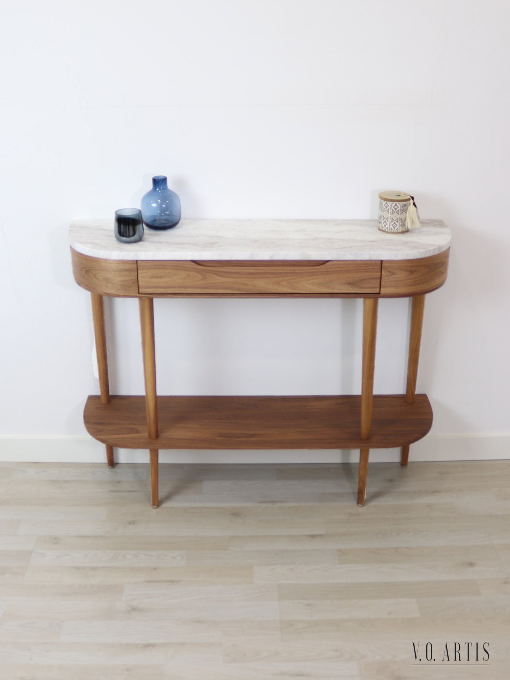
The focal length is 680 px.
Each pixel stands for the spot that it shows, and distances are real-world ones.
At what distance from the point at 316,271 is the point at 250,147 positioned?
53cm

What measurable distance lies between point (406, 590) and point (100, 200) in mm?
1627

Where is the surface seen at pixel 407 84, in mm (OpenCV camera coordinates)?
(493, -826, 2186)

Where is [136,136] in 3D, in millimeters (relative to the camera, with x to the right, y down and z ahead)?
(-392, -674, 2238)

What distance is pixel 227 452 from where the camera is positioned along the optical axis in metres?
2.70

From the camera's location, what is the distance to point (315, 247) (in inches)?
80.7

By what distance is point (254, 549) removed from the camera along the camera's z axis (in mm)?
2279

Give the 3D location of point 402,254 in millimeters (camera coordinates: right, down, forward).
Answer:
(439, -255, 2018)

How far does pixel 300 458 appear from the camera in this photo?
2711 mm

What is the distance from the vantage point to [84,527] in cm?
238

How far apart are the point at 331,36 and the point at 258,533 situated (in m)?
1.66

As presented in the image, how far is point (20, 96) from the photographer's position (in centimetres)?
219

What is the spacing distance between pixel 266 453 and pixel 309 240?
3.17ft

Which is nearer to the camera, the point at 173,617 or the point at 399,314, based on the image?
the point at 173,617

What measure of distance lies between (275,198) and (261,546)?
3.89 ft

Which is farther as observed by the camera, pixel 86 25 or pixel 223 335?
pixel 223 335

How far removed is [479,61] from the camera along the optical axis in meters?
2.17

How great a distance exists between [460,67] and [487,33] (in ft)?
0.42

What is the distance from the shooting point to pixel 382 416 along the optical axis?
2479 millimetres

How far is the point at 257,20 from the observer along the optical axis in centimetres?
211
